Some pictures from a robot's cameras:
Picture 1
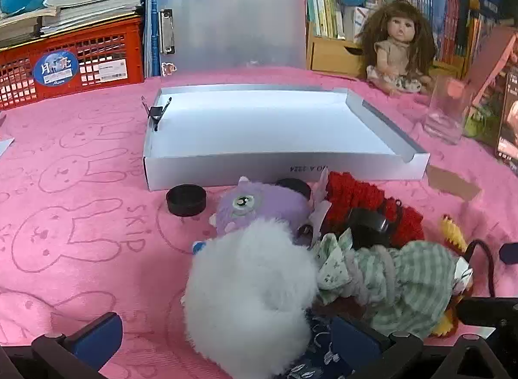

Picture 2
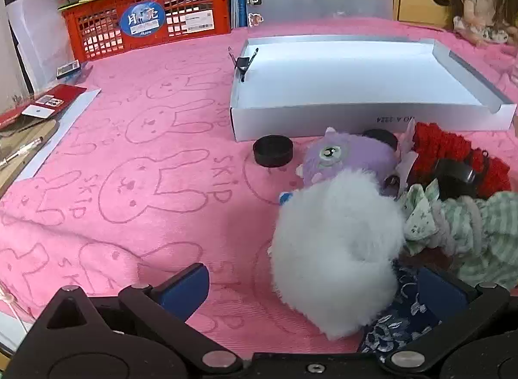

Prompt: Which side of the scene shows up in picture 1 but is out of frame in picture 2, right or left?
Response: Right

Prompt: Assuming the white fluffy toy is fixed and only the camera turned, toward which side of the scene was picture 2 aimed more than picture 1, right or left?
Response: Left

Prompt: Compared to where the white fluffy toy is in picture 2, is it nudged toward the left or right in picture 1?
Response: Left

